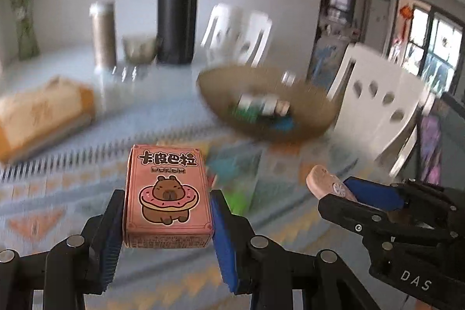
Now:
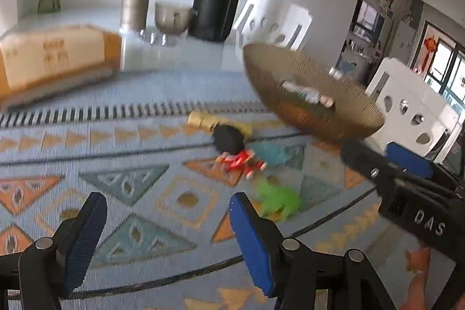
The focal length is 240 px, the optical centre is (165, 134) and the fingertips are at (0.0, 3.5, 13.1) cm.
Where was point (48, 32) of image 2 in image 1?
[34, 94]
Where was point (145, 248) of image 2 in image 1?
[130, 251]
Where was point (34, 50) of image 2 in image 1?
[25, 113]
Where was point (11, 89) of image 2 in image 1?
[12, 148]
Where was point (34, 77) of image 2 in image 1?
[29, 136]
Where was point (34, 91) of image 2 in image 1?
[31, 145]
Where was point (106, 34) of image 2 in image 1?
[81, 89]
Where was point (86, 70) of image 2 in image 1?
[69, 121]
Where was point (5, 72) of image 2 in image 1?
[6, 136]
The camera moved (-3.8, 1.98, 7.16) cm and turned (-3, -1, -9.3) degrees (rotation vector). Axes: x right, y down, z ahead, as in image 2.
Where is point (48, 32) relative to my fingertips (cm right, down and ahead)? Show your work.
Match in image 1: (34, 94)
Lens distortion: too large to triangulate
Estimated depth ≈ 27.0 cm
Right of the camera ≈ -15.5 cm
Down from the camera ≈ -13.6 cm
From the fingertips = (right, down, depth) - fingertips = (-15.5, -13.6, 27.0) - (0.0, 3.5, 13.1) = (-15.5, -17.1, 13.9) cm
Is that point where the fingertips would close? no
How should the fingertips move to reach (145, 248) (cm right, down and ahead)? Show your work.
Match in image 1: (130, 251)
Lens distortion: too large to triangulate
Estimated depth ≈ 16.2 cm
Right of the camera ≈ -1.5 cm
Down from the camera ≈ 8.4 cm
From the fingertips = (right, down, depth) - fingertips = (-1.5, 8.4, 16.2) - (0.0, 3.5, 13.1) = (-1.5, 4.9, 3.1) cm
Is that point where the fingertips would close? no
